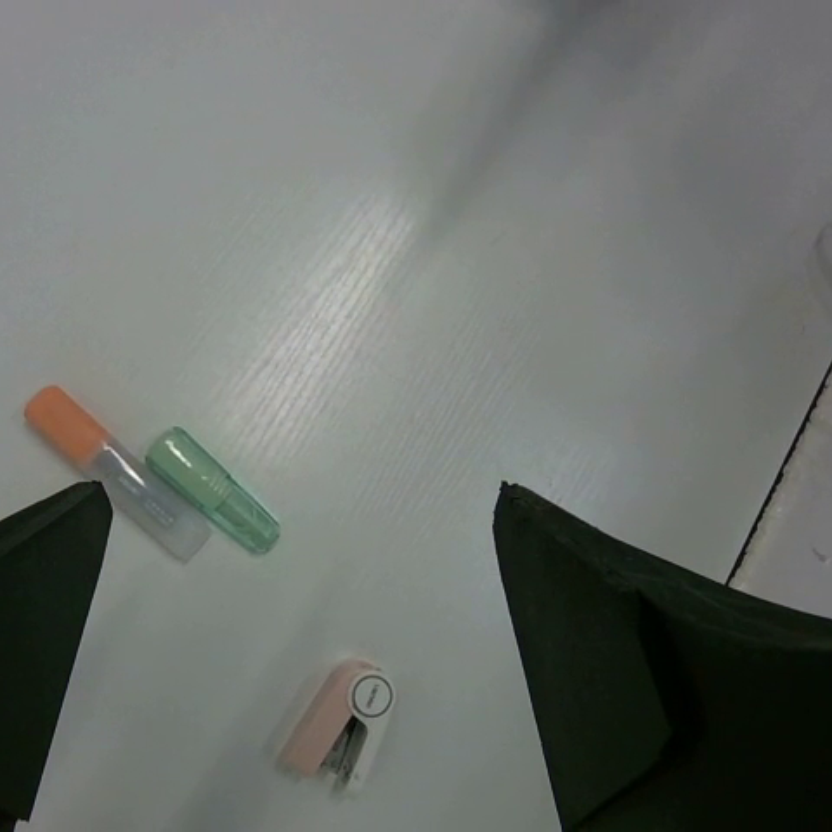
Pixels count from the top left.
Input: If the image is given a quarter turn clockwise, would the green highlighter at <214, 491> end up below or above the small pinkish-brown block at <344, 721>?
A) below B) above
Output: B)
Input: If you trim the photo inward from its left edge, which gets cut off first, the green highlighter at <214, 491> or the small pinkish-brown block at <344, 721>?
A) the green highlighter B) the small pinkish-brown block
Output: A)
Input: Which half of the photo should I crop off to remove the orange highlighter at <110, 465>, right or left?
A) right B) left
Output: B)
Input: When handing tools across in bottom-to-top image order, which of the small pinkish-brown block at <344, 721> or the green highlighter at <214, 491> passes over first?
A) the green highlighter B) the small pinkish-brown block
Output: B)
